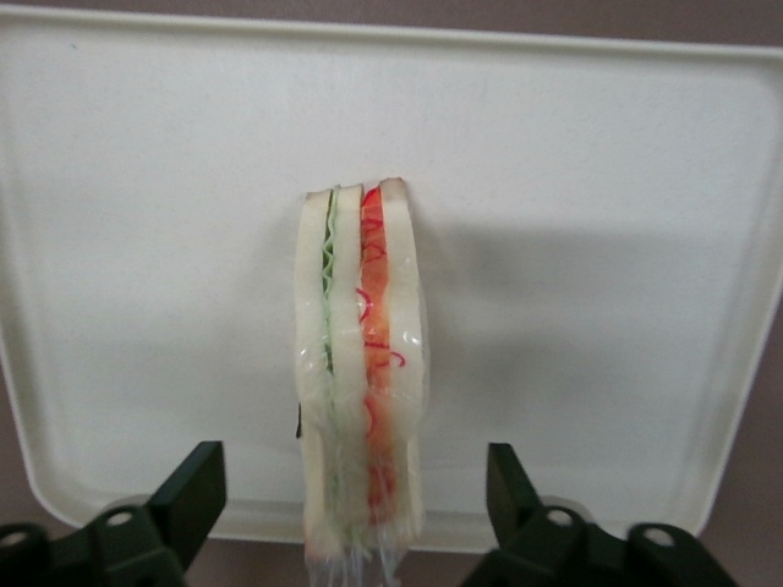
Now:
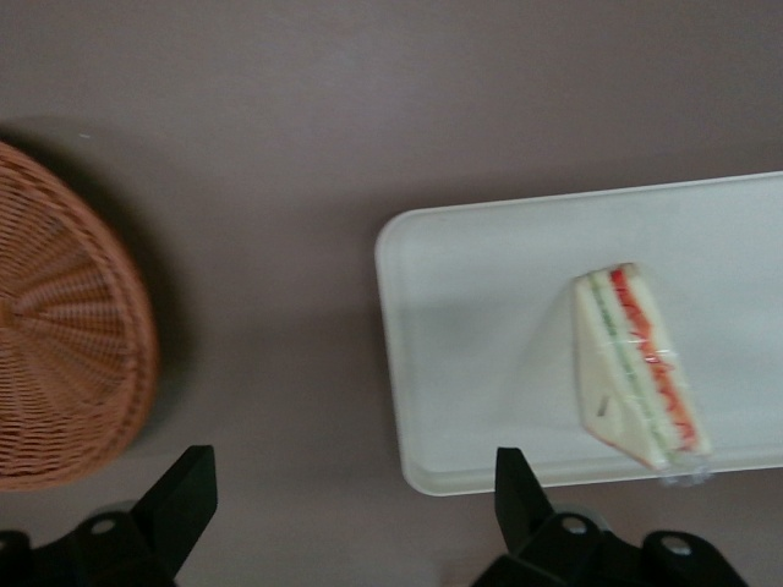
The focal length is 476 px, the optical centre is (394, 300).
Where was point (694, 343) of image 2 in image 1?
[506, 340]
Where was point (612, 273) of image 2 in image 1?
[367, 192]
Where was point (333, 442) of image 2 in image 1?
out of view
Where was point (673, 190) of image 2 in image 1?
[477, 56]
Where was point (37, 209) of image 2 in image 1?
out of view
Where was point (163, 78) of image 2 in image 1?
out of view
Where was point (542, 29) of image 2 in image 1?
out of view
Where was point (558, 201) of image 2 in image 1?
[276, 44]
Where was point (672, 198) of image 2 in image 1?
[475, 72]
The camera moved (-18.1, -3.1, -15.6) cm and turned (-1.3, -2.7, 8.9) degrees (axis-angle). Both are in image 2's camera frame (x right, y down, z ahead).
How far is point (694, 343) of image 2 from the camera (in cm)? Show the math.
Same point in image 1: (506, 340)
Lens distortion: small
With the camera's turn undone = (506, 340) rotated by (1.3, 2.7, -8.9) degrees = (534, 310)
Disparity in x = 534 - 694 = -160 px
Pixels from centre = 534 - 394 = 140 px
Depth = (focal length × move right - pixels from centre × move ahead) / disparity = (476 × (-18.1) - 140 × (-15.6)) / (-160) = (-8615.6 - (-2184)) / (-160) = -6431.6 / (-160) = 40.2 cm
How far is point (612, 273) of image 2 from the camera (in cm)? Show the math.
Same point in image 1: (367, 192)
Lens distortion: small
With the camera's turn undone = (367, 192) rotated by (1.3, 2.7, -8.9) degrees = (372, 185)
Disparity in x = 372 - 612 = -240 px
Pixels from centre = 372 - 394 = -22 px
Depth = (focal length × move right - pixels from centre × move ahead) / disparity = (476 × (-18.1) - (-22) × (-15.6)) / (-240) = (-8615.6 - 343.2) / (-240) = -8958.8 / (-240) = 37.3 cm
